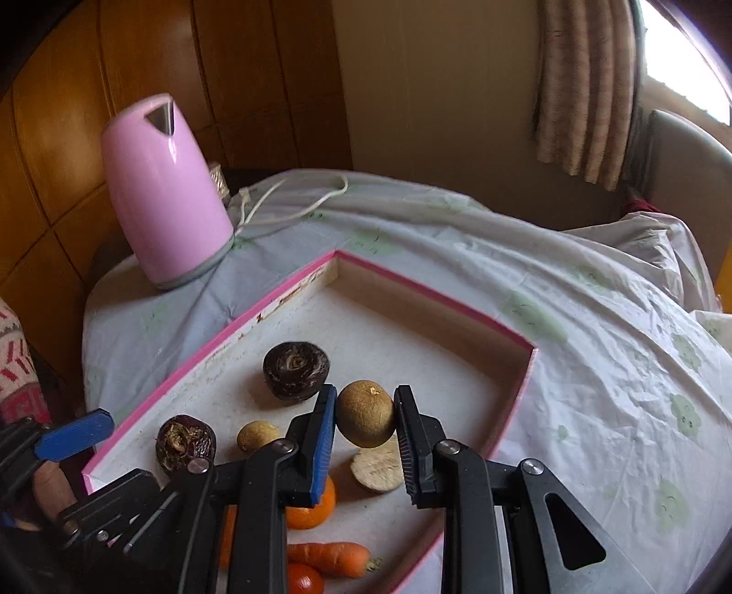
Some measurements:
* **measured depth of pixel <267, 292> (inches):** 10
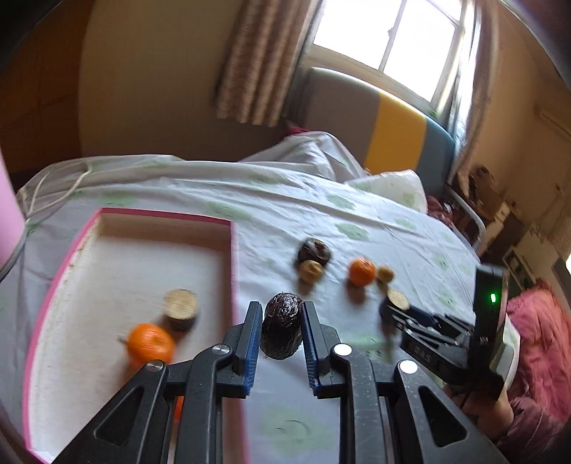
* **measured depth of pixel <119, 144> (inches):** 40
